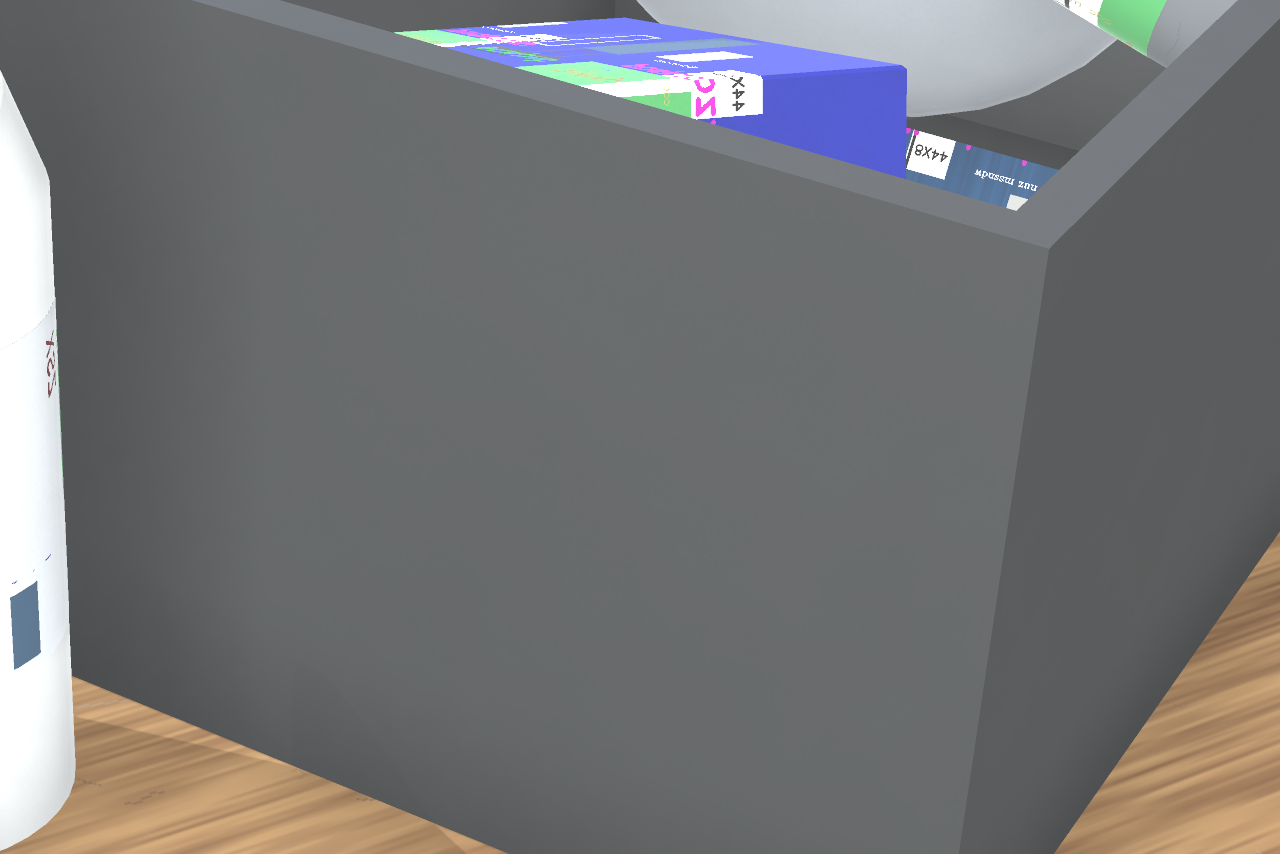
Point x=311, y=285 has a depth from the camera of 57 centimetres.
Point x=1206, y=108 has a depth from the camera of 55 centimetres.
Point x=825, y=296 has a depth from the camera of 51 centimetres.
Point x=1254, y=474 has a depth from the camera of 69 centimetres.
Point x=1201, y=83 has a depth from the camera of 55 centimetres.
